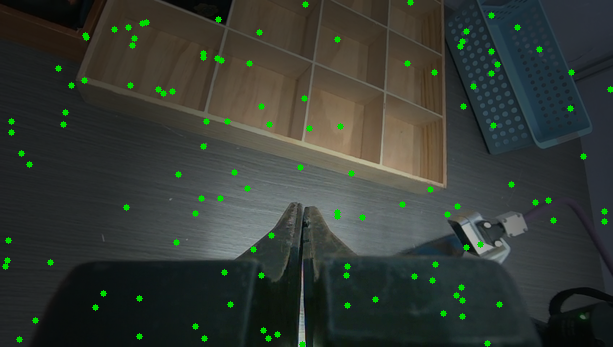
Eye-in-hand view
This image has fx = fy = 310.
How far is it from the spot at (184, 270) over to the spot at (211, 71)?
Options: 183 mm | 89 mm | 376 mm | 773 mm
376 mm
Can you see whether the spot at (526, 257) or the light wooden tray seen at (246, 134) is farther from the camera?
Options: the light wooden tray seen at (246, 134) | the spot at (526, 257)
the spot at (526, 257)
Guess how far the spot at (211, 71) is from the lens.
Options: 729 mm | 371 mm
371 mm
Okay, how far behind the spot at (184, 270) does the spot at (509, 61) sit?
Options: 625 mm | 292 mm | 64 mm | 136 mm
625 mm
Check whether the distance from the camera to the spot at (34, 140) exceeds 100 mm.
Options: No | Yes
Yes
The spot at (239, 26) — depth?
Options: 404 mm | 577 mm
404 mm
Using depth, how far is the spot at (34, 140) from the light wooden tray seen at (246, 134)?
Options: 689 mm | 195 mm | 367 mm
195 mm
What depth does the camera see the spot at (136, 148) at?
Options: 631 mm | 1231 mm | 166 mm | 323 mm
323 mm
